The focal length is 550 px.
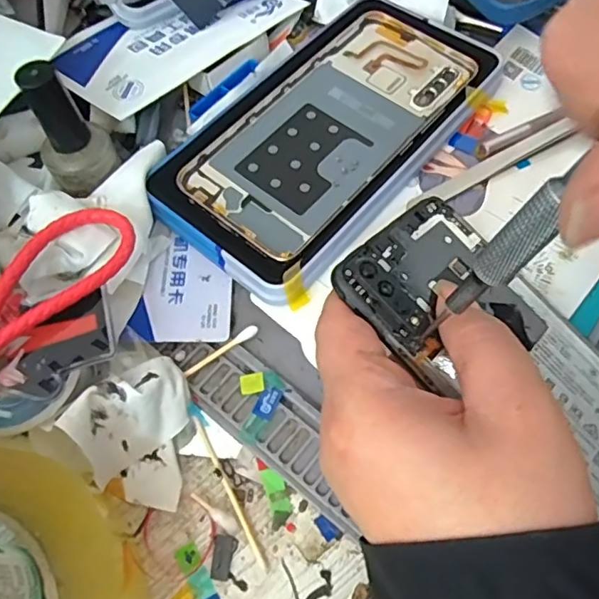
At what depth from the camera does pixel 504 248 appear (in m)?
0.16

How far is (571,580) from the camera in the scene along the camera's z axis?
14.1cm

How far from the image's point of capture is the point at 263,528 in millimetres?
222

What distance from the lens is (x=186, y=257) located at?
0.877ft

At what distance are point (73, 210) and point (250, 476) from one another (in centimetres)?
13.8

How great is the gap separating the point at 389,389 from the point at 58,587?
0.399 feet

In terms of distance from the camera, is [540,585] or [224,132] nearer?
[540,585]

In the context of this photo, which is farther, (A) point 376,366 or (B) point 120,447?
(B) point 120,447

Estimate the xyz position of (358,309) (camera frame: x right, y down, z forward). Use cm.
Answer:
(2.2, 0.4, 20.5)

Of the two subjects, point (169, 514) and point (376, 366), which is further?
point (169, 514)

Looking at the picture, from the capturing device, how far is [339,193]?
270 mm

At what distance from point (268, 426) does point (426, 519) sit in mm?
94

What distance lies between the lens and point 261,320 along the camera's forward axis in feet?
0.83

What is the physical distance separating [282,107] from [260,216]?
0.07 m

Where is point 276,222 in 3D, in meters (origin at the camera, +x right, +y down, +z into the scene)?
(-0.011, -0.037, 0.263)

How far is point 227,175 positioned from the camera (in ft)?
0.91

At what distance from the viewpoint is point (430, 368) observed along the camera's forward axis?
0.651 feet

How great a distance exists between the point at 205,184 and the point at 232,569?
17.5 cm

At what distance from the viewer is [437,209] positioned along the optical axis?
236mm

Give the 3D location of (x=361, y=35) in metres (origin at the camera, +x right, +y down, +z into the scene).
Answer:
(0.035, -0.150, 0.315)

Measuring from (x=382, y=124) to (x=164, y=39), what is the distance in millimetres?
130

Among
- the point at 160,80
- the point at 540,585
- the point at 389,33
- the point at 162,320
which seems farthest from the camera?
the point at 389,33

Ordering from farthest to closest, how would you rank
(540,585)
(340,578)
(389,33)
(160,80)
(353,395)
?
(389,33) → (160,80) → (340,578) → (353,395) → (540,585)
